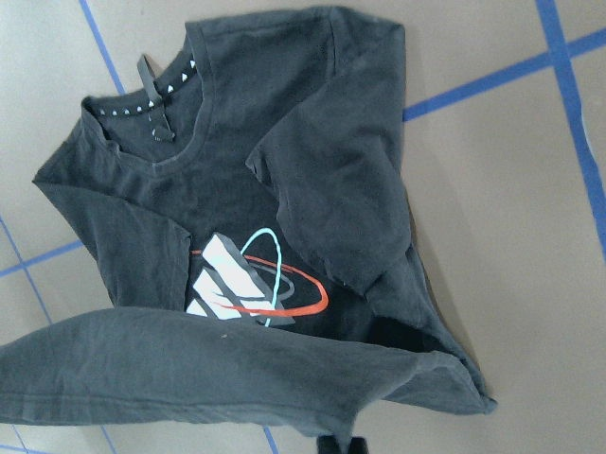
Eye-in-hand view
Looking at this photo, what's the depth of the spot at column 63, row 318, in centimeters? Somewhere near 69.5 cm.
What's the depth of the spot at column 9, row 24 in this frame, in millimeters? 537 mm, roughly.
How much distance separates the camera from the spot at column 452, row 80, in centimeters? Depth: 31.7 cm.
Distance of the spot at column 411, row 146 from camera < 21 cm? No
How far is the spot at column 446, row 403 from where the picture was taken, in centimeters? Somewhere near 38.1 cm.
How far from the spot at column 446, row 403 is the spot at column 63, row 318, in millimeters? I get 595 mm.
